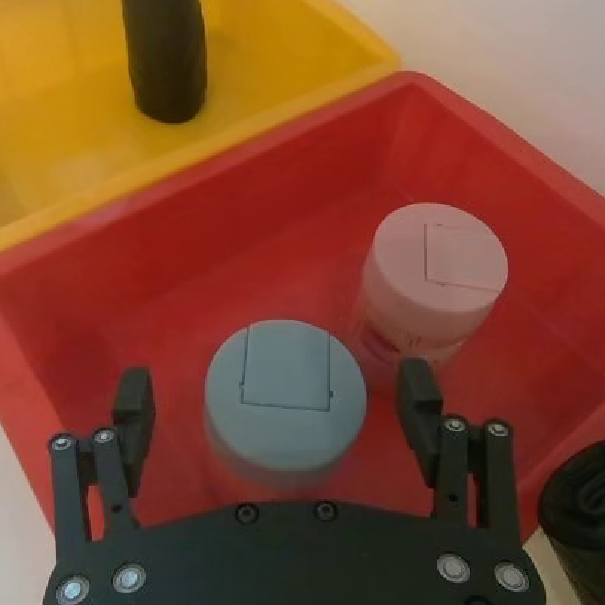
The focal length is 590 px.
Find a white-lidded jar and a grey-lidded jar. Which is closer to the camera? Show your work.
White-lidded jar: at (431, 283), depth ≈ 20.9 cm
Grey-lidded jar: at (284, 399), depth ≈ 17.8 cm
Comparison: 17.8 < 20.9
Closer to the camera: grey-lidded jar
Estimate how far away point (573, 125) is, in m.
0.33
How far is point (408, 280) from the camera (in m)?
0.21
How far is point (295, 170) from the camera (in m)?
0.29
